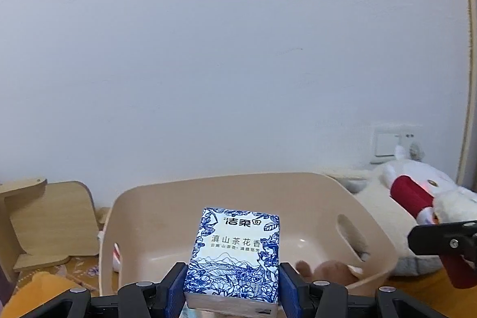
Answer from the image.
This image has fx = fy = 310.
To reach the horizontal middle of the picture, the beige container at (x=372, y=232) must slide left.
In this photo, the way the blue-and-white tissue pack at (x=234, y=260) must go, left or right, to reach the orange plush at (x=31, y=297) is left.
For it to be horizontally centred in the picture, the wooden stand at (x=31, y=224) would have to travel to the right.
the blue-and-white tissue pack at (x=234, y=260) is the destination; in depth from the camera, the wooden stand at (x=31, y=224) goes closer
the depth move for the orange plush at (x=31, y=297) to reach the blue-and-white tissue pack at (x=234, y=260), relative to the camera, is closer
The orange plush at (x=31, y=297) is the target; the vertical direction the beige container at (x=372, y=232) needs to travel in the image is down.
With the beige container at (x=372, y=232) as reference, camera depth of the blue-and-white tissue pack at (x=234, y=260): closer.
